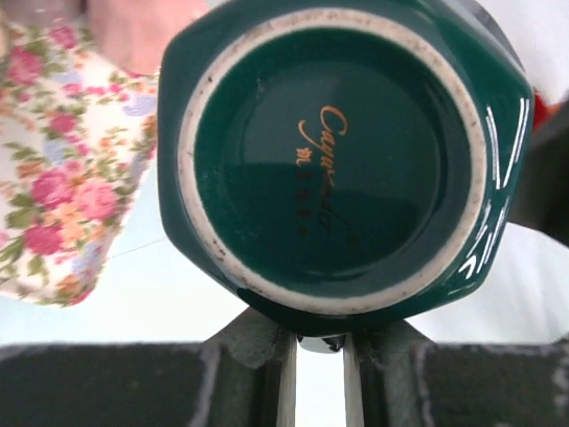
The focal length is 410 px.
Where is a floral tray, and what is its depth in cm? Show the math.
Location: (72, 119)
Endpoints: (73, 24), (73, 304)
Size in pixels = 304 - 24 = 280 px
Physical size ~ 23.2 cm
Depth = focal length * physical size / size in pixels = 410 * 23.2 / 280 = 34.0 cm
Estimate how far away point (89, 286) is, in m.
0.326
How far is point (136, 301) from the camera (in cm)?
35.1
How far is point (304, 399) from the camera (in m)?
0.419
